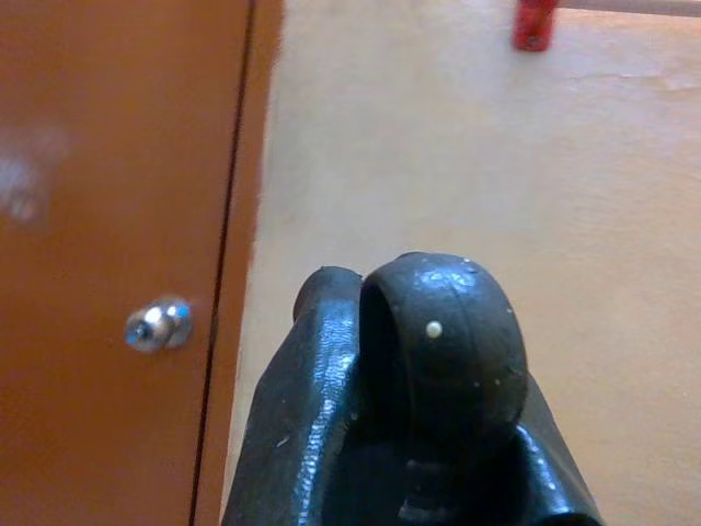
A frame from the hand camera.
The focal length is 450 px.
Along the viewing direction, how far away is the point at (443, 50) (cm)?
55.5 cm

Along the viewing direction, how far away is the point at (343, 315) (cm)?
6.9 cm

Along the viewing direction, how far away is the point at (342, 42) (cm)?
56.9 cm

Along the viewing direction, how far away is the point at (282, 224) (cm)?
56.1 cm

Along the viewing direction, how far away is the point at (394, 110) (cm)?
55.4 cm

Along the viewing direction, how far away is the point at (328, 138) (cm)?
55.8 cm

